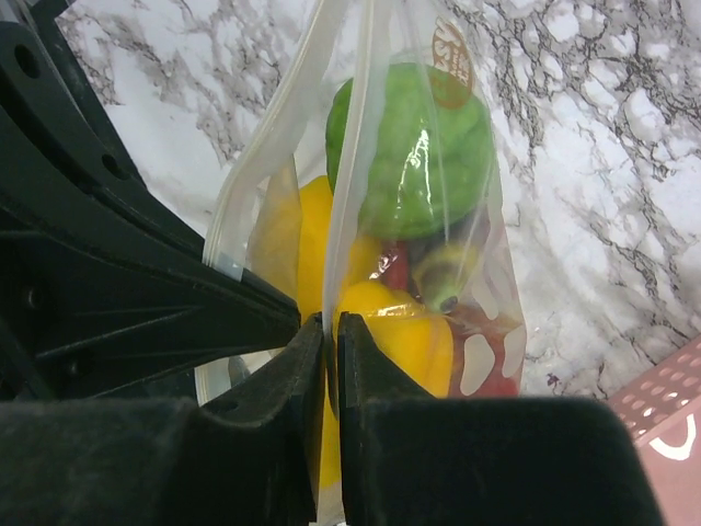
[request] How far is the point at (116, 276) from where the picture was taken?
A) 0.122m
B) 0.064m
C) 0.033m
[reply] A)
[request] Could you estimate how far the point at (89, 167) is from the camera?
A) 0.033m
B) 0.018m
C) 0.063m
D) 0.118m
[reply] D)
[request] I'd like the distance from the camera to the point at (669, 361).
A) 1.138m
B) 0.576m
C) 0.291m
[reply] C)
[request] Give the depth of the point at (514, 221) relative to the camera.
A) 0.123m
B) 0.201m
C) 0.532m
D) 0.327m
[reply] D)
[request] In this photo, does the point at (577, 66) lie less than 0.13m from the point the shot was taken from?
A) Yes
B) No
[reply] B)
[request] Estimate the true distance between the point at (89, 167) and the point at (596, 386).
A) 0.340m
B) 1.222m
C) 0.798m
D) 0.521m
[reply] A)
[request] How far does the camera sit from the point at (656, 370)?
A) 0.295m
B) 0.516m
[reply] A)
